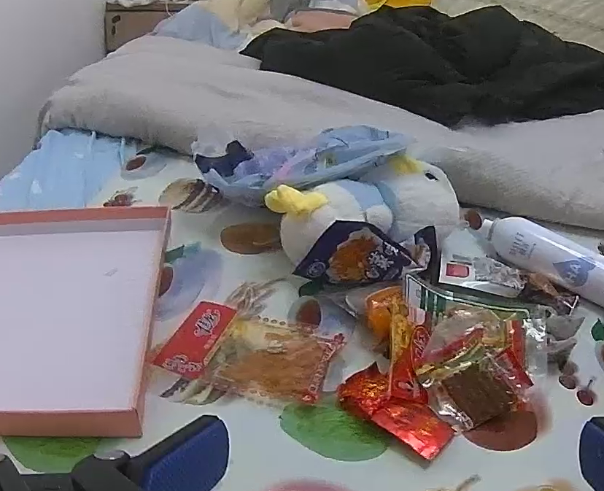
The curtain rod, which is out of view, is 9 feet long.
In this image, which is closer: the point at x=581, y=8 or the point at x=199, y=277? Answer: the point at x=199, y=277
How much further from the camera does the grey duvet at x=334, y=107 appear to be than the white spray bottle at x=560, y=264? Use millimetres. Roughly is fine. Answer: about 239 mm
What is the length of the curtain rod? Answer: 9 feet
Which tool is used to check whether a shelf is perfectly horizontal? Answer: A spirit level
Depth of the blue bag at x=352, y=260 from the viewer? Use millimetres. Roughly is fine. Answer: about 559 mm
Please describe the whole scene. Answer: A pile of small packaged snacks lies next to a white plush toy on a sheet printed with colourful leaf and fruit shapes. An open shallow box is on the left and a white bottle is on the right. Behind them are a thick pale grey cover and a crumpled black item that looks like fabric.
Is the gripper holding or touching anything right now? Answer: No, the gripper doesn't appear to be holding anything.
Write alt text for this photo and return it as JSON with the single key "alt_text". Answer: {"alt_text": "Packaged snacks, a plush toy, a bottle and an open box on a patterned bed sheet"}
